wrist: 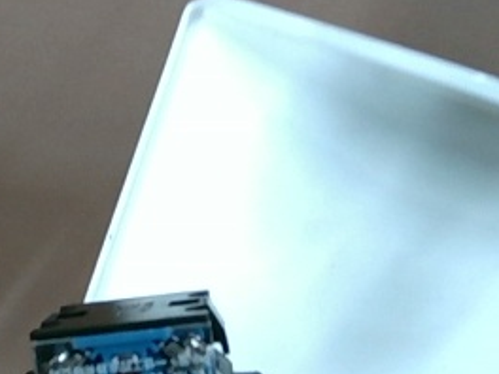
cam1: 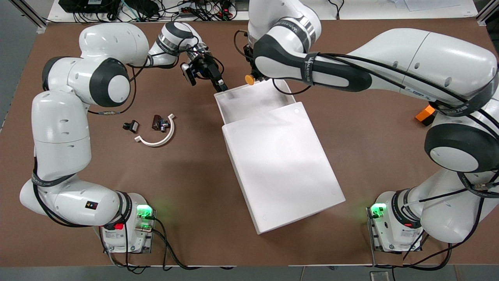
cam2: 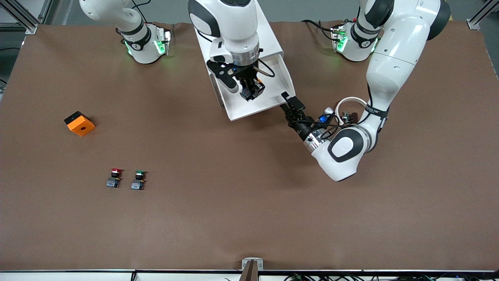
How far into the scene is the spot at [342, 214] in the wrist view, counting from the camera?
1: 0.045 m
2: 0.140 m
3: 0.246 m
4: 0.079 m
3
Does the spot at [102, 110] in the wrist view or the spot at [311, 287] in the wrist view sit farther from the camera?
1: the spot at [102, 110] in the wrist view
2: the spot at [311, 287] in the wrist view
1
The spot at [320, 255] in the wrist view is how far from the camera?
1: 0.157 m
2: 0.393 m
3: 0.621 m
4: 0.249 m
4
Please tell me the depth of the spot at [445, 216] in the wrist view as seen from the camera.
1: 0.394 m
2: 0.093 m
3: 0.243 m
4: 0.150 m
3
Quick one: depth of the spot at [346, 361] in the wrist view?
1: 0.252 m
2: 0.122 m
1
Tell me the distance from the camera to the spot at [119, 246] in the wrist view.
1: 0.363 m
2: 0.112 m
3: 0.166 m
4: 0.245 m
4
